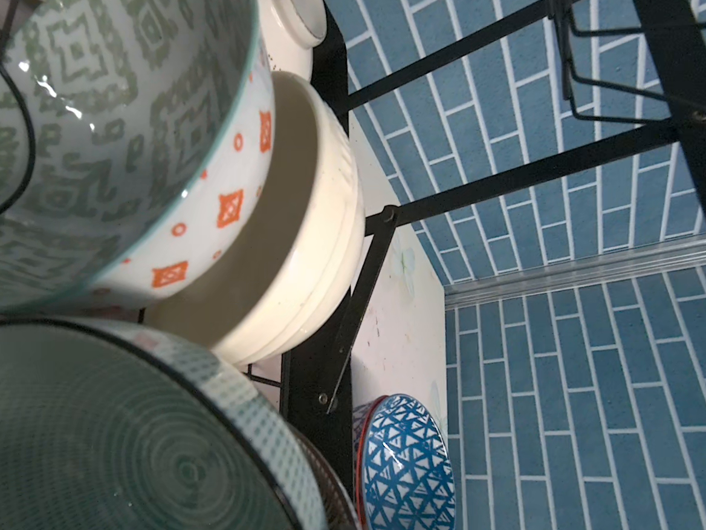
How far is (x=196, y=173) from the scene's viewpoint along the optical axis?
0.089 metres

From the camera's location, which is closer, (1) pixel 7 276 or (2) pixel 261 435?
(2) pixel 261 435

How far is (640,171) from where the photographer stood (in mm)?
612

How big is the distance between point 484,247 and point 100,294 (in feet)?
2.351

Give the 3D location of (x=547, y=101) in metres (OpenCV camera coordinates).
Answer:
(0.231, -0.181, 0.544)

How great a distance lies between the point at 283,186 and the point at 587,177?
60.5 centimetres

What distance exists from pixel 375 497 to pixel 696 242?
67.1 cm

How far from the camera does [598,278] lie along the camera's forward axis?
743 millimetres

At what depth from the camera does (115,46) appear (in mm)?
155

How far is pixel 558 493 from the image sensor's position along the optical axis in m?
0.590

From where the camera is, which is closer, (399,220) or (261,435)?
(261,435)

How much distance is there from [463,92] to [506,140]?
0.092 meters

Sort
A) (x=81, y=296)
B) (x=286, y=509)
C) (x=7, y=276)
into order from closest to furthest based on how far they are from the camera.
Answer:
(x=286, y=509) < (x=81, y=296) < (x=7, y=276)

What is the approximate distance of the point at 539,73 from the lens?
0.519 meters

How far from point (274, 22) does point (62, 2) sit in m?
0.104

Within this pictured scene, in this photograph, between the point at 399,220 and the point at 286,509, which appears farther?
the point at 399,220

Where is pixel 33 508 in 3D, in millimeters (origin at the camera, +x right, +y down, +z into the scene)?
(-94, 67, 105)

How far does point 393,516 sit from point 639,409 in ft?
1.592

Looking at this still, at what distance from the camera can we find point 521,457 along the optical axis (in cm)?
63.8

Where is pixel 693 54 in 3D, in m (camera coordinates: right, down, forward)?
(0.142, -0.082, 0.197)

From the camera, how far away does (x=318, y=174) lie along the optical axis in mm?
132

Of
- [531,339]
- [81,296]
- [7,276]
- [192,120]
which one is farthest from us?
[531,339]

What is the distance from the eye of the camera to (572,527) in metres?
0.561
